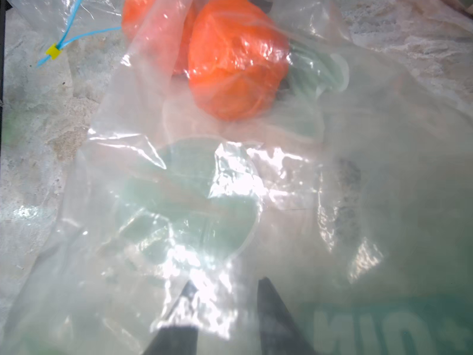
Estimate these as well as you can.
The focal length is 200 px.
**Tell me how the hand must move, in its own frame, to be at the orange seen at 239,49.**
8 mm right, 98 mm up, 82 mm forward

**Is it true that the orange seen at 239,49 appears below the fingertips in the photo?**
No

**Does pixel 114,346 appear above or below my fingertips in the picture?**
Below

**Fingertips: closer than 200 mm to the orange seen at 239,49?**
Yes

